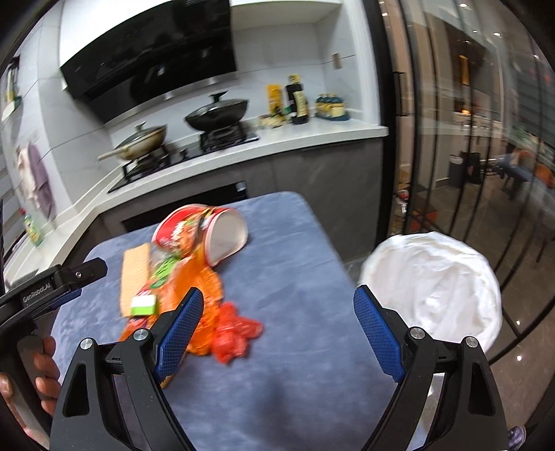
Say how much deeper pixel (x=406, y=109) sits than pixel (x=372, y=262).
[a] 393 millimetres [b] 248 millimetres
a
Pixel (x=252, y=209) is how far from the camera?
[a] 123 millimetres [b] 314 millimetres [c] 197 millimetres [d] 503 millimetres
d
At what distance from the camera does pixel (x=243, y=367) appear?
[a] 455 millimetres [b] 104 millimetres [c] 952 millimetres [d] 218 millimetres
d
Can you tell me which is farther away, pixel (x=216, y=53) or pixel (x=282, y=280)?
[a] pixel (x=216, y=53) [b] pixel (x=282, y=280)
a
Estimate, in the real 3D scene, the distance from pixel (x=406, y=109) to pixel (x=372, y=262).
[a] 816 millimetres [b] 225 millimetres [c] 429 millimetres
a
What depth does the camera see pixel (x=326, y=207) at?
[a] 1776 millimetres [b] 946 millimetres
b
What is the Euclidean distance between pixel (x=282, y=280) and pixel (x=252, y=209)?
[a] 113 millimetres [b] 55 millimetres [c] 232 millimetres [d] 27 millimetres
c
